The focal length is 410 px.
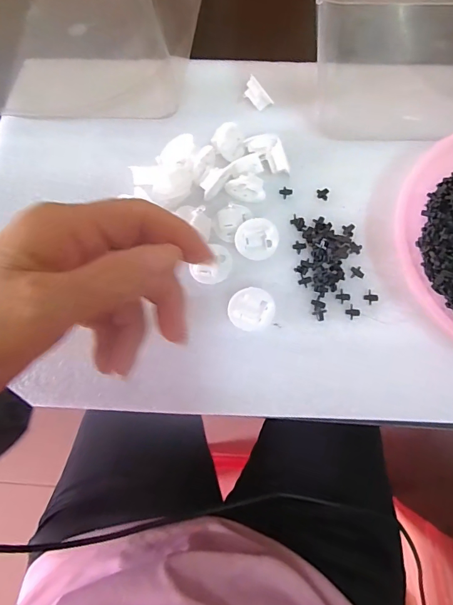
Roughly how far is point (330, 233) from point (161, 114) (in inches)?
8.11

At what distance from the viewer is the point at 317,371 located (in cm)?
29.8

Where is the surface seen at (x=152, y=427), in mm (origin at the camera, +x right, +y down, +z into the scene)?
(-86, 148, 549)

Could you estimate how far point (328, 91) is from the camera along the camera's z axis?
0.346 metres

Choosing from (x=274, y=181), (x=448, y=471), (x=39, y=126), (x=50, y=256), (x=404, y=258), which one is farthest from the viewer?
(x=448, y=471)

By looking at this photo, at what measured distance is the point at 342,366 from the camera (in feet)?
0.967

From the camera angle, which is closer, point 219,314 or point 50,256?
point 50,256

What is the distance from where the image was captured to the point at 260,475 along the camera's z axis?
51.4 centimetres

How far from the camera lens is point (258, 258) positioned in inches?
12.46

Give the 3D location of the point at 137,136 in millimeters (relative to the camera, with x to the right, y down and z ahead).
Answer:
(-83, -161, 390)

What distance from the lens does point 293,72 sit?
0.361 m

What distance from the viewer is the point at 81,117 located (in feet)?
1.256

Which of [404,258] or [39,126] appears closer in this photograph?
[404,258]

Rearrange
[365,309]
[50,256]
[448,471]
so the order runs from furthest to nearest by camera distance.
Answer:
[448,471] > [365,309] > [50,256]

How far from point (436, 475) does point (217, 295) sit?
95.1 centimetres

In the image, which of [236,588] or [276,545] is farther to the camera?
[276,545]

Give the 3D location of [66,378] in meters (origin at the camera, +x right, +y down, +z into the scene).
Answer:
(-0.109, 0.050, 0.316)

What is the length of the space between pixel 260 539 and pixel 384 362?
0.202m

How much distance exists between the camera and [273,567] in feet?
1.188

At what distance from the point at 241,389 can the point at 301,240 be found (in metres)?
0.120

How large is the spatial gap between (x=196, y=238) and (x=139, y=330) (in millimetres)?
56

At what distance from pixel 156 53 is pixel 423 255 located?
1.040 feet

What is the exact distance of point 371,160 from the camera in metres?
0.329
